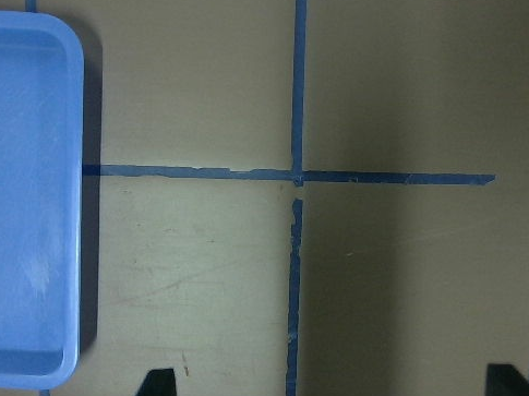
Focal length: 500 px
What lateral and vertical jog brings the TCP onto the line toward the blue tray at x=9, y=67? Answer in a sentence.

The planar move that aligns the end effector with the blue tray at x=9, y=67 is 26.1 centimetres to the left and 14.0 centimetres up.

How far ahead, along the approach direction, is the blue tray at x=9, y=67 from the gripper fingers? Answer in a sentence.

Moving straight along its axis, the tool tip reaches the level of the blue tray at x=9, y=67 after 30.4 centimetres.

